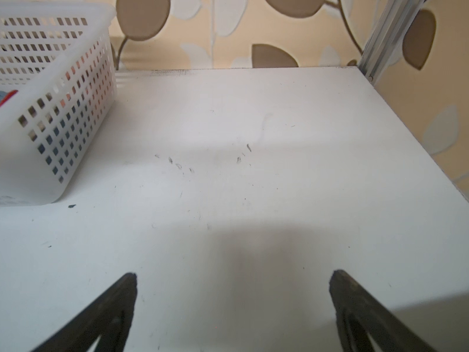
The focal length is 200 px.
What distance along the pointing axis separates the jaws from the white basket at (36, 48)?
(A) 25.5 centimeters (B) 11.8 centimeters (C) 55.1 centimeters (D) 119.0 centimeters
A
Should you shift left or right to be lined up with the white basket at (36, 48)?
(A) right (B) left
B
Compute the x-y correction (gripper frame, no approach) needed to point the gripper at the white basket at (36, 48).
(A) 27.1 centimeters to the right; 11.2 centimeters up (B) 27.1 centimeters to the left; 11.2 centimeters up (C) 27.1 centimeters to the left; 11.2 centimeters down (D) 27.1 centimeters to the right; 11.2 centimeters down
B
